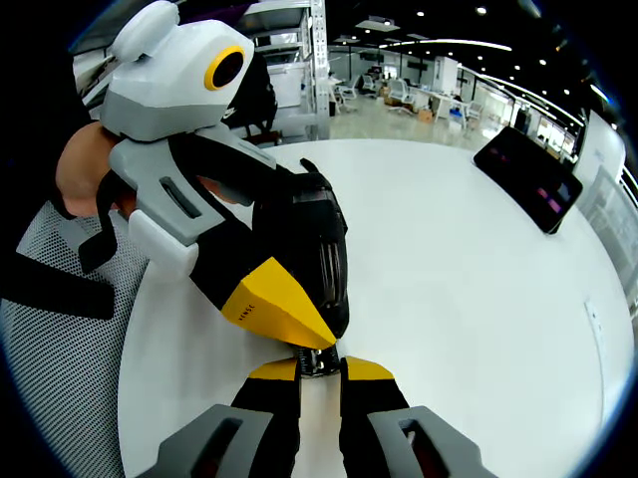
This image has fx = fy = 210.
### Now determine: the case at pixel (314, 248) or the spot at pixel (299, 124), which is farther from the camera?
the spot at pixel (299, 124)

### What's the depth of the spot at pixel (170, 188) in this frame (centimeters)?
7.4 cm

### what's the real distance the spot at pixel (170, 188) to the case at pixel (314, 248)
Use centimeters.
7.6 cm

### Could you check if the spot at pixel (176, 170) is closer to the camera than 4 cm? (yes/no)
no

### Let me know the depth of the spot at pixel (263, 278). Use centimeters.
7.9 cm

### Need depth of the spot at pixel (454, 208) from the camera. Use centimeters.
23.4 cm

